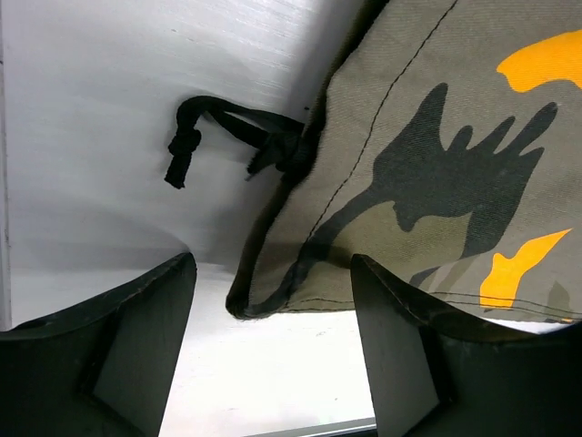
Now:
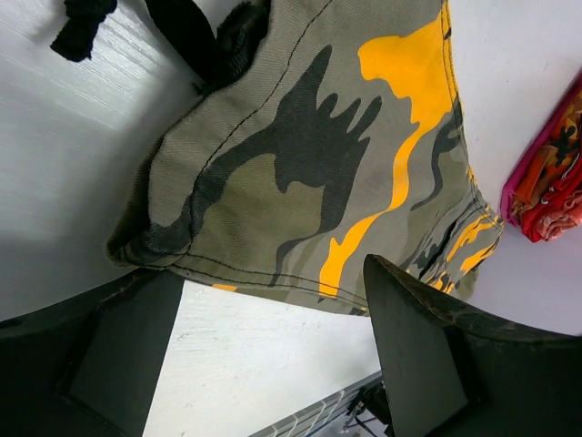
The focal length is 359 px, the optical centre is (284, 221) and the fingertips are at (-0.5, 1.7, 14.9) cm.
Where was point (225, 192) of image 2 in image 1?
[333, 250]
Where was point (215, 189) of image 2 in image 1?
[321, 250]
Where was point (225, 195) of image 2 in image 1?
[334, 251]
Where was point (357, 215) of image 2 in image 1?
[535, 231]
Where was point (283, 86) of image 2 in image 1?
[371, 149]
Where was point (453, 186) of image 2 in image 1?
out of view
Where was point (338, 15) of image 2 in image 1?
[437, 60]
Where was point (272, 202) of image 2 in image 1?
[394, 243]
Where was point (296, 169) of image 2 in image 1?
[426, 205]
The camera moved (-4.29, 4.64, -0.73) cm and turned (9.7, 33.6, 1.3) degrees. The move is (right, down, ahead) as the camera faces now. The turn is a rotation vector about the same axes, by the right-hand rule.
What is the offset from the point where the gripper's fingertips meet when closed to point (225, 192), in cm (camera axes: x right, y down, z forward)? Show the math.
Same point in image 1: (333, 250)
Lens distortion: small
Without the rotation = (333, 250) rotated by (-9.7, -33.6, -1.3) degrees = (109, 322)
Disparity in y = 322 - 192 = 130 px
Pixels from centre = 322 - 221 = 101 px
Depth = (focal length · move down - pixels from centre · move ahead) / disparity = (359 · 4.64 - 101 · (-0.73)) / 130 = (1665.76 - (-73.73)) / 130 = 1739.49 / 130 = 13.4 cm
Right of the camera = (x - centre x) · depth / focal length = (225 - 284) · 13.4 / 359 = -2.2 cm
Down from the camera = (y - centre y) · depth / focal length = (192 - 221) · 13.4 / 359 = -1.1 cm
From the fingertips = (right, down, depth) - fingertips = (-2.2, -1.1, 13.4) - (-0.5, 1.7, 14.9) = (-1.7, -2.8, -1.5) cm
Is that point where the fingertips would close? no
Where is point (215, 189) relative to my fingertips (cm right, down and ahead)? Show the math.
Same point in image 1: (321, 250)
Lens distortion: small
Without the rotation = (321, 250) rotated by (-9.7, -33.6, -1.3) degrees = (94, 324)
Disparity in y = 324 - 189 = 135 px
Pixels from centre = 324 - 221 = 103 px
Depth = (focal length · move down - pixels from centre · move ahead) / disparity = (359 · 4.64 - 103 · (-0.73)) / 135 = (1665.76 - (-75.19)) / 135 = 1740.95 / 135 = 12.9 cm
Right of the camera = (x - centre x) · depth / focal length = (215 - 284) · 12.9 / 359 = -2.5 cm
Down from the camera = (y - centre y) · depth / focal length = (189 - 221) · 12.9 / 359 = -1.1 cm
From the fingertips = (right, down, depth) - fingertips = (-2.5, -1.1, 12.9) - (-0.5, 1.7, 14.9) = (-2.0, -2.8, -2.0) cm
Is that point where the fingertips would close? no
